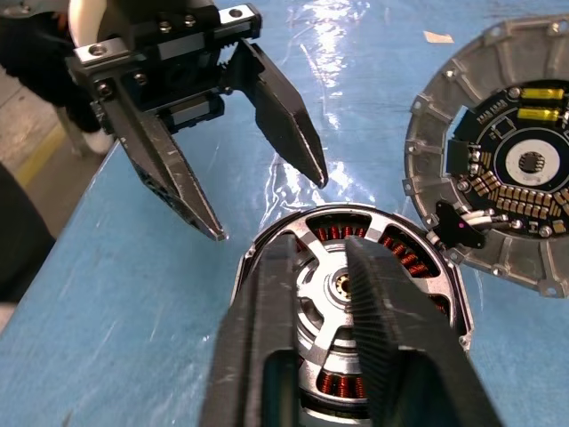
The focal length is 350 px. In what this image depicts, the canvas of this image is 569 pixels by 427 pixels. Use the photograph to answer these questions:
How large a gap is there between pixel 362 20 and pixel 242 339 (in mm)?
427

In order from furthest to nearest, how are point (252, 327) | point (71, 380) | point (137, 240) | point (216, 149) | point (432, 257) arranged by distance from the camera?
point (216, 149) → point (137, 240) → point (71, 380) → point (432, 257) → point (252, 327)

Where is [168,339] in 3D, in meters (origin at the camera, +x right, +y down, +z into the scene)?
(-0.054, 0.060, 0.169)

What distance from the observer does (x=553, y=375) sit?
14.4cm

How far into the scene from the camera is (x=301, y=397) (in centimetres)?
9.7

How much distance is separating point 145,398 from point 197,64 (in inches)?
5.77

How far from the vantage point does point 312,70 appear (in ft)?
1.064

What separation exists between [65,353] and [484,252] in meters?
0.190

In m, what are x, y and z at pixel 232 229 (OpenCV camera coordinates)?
(-0.029, 0.009, 0.212)

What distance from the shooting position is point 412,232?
139 millimetres

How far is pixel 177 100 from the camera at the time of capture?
158 mm

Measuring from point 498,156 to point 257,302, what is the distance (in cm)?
10.3

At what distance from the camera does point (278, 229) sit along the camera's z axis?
144 millimetres

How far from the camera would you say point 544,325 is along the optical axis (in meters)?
0.156

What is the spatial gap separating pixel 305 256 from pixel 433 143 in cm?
6.5

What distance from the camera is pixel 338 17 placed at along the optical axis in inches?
15.97

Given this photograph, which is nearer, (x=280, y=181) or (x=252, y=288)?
(x=252, y=288)

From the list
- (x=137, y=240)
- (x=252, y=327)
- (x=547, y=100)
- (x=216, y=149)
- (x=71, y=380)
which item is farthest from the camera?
(x=216, y=149)

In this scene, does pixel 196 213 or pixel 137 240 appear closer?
pixel 196 213

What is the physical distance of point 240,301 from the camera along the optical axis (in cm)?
7.2

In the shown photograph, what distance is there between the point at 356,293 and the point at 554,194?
0.269ft

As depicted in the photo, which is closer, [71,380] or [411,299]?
[411,299]

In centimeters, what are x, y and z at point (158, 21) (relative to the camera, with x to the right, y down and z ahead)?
(-4.5, -7.1, 12.8)
